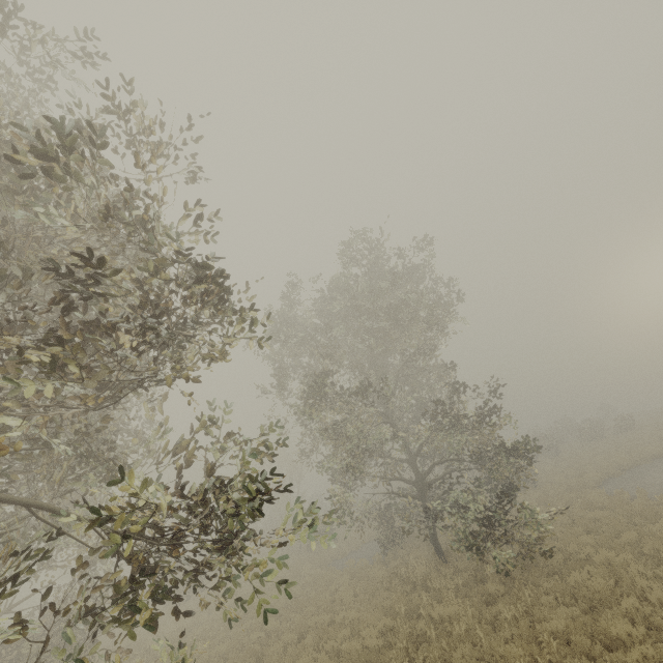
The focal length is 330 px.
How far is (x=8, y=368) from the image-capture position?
3936 mm

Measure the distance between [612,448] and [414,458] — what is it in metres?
22.4

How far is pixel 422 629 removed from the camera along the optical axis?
34.6 feet

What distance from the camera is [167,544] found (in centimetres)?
490

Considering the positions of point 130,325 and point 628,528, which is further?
point 628,528

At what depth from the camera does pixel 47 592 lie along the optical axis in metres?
4.16

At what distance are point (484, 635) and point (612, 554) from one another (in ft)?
16.7

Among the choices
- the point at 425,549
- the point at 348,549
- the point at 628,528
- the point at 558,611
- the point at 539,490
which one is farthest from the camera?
the point at 348,549

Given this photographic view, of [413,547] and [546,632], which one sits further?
[413,547]

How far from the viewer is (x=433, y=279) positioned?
17281 millimetres

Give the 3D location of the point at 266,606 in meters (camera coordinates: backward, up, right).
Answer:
(-15.94, -13.22, -3.11)

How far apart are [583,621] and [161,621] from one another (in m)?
23.3

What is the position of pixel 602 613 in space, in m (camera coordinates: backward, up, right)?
(-8.55, -7.28, 6.98)

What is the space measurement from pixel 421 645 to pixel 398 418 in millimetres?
8214

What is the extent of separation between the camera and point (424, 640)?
9906 mm

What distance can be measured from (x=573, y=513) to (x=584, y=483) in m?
5.76

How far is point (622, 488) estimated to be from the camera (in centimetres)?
1667

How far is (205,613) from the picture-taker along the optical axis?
18.6m

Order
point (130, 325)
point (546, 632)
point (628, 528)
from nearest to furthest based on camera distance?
point (130, 325), point (546, 632), point (628, 528)

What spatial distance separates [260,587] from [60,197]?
22.2 m

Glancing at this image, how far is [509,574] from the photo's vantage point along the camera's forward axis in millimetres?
11344

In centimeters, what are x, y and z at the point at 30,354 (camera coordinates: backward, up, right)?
(-324, -23, -294)

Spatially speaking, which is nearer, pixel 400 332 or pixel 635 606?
pixel 635 606
